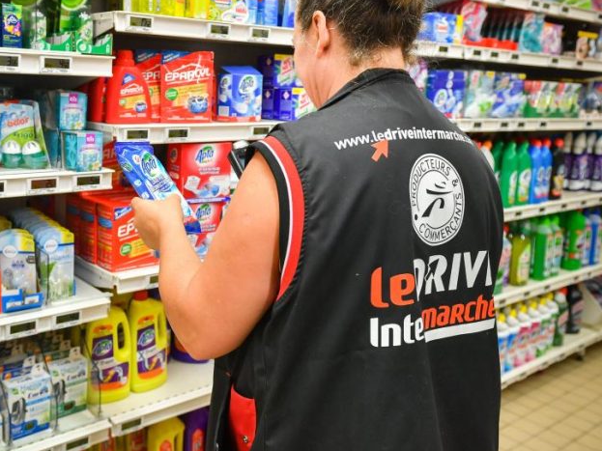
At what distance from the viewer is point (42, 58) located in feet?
6.56

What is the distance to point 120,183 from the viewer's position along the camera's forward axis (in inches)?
101

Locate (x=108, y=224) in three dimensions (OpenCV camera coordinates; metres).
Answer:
(-0.71, 0.00, 2.31)

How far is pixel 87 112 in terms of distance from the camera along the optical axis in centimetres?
239

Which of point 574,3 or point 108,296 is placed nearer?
point 108,296

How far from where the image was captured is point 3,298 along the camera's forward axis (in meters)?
2.06

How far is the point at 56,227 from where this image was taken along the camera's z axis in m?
2.23

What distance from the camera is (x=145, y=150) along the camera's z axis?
2.16 m

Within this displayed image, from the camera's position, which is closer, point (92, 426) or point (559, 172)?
point (92, 426)

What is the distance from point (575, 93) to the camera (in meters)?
4.46

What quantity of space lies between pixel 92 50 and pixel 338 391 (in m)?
1.52

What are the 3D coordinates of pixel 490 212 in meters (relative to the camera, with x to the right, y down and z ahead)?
(0.39, -0.03, 1.39)

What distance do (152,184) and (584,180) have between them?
3.66 metres

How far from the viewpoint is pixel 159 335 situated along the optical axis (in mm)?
2665

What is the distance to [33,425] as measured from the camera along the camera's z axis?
221cm

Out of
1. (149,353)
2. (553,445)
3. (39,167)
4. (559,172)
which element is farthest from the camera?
(559,172)

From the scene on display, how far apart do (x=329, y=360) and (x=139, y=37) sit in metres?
2.07

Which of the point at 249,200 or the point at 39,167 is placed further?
the point at 39,167

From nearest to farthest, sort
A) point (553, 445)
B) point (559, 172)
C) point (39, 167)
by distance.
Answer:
1. point (39, 167)
2. point (553, 445)
3. point (559, 172)

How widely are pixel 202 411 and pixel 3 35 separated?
1778 mm

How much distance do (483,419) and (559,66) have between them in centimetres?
341

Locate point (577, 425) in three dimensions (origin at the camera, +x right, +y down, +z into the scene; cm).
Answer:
(155, 113, 388)

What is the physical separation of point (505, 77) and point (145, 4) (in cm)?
238
